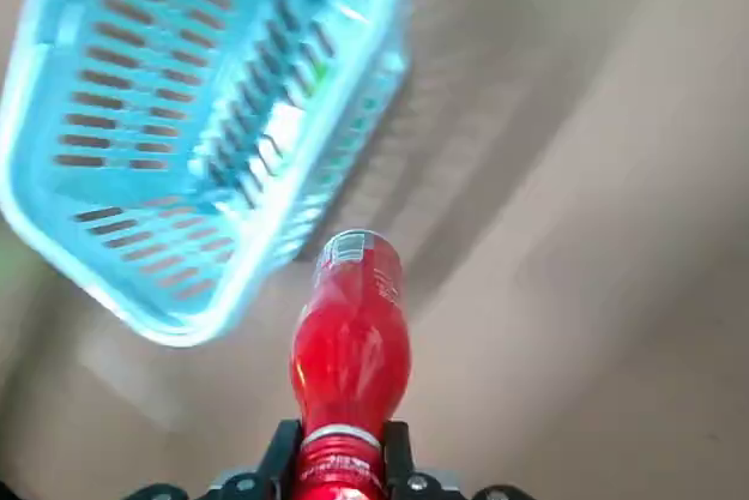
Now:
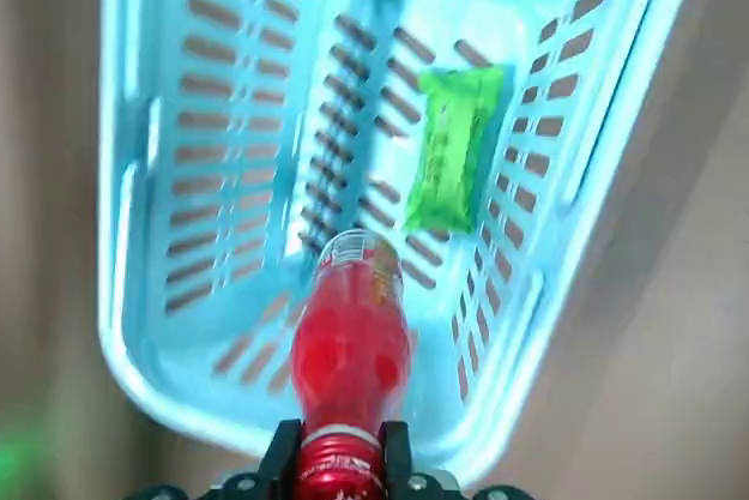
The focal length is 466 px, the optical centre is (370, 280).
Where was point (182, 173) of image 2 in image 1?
[93, 66]
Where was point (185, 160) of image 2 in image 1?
[97, 58]
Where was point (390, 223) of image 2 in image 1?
[272, 173]
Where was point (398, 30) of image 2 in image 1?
[315, 21]
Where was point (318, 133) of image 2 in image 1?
[240, 83]
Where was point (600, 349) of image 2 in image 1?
hidden
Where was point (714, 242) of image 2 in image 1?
[497, 272]
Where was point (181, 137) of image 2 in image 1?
[94, 39]
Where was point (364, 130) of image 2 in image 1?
[274, 93]
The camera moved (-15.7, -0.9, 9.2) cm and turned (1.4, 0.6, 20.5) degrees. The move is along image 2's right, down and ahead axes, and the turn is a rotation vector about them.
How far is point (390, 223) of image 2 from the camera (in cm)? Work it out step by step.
Match in image 1: (272, 173)
Lens distortion: small
With the camera's turn undone = (272, 173) rotated by (-1.4, -0.6, -20.5) degrees = (238, 226)
Shift in x = 238 − 390 = -152 px
Pixels from centre = 238 − 370 = -132 px
Depth = (focal length × move right − pixels from centre × move ahead) ÷ shift = (466 × (-15.7) − (-132) × 9.2) ÷ (-152) = (-7316.2 − (-1214.4)) ÷ (-152) = -6101.8 ÷ (-152) = 40.1 cm
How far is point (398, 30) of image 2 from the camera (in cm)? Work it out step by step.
Match in image 1: (315, 21)
Lens distortion: small
With the camera's turn undone = (315, 21) rotated by (-1.4, -0.6, -20.5) degrees = (226, 71)
Shift in x = 226 − 398 = -172 px
Pixels from centre = 226 − 370 = -144 px
Depth = (focal length × move right − pixels from centre × move ahead) ÷ shift = (466 × (-15.7) − (-144) × 9.2) ÷ (-172) = (-7316.2 − (-1324.8)) ÷ (-172) = -5991.4 ÷ (-172) = 34.8 cm
